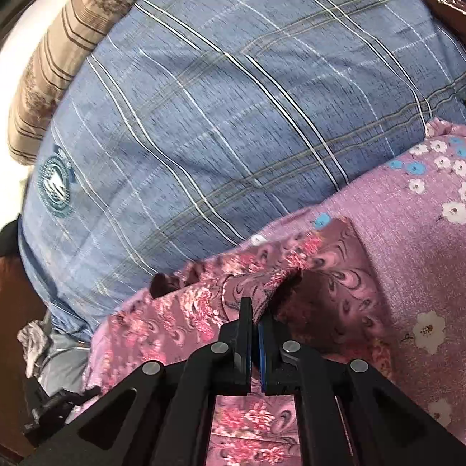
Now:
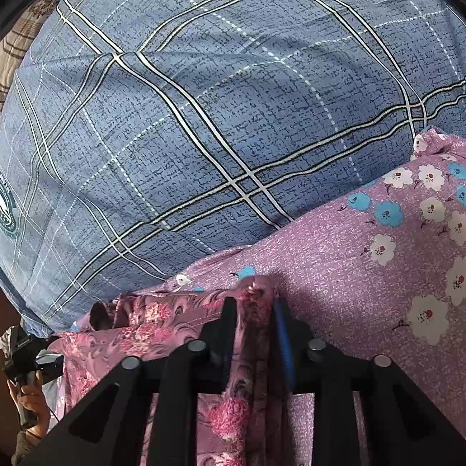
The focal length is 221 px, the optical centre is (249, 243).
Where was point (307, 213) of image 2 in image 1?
[361, 175]
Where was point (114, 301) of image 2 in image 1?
[175, 273]
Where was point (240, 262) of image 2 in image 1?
[315, 213]
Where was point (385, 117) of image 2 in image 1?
[404, 111]
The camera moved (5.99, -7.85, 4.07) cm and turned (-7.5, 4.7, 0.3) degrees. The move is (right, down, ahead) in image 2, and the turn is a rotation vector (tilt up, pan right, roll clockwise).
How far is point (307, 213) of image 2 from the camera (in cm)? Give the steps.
In image 1: (361, 175)
Lens distortion: too large to triangulate
Depth ≈ 16.9 cm
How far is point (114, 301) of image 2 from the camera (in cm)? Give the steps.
In image 1: (175, 273)
Lens distortion: too large to triangulate
Depth ≈ 25.2 cm
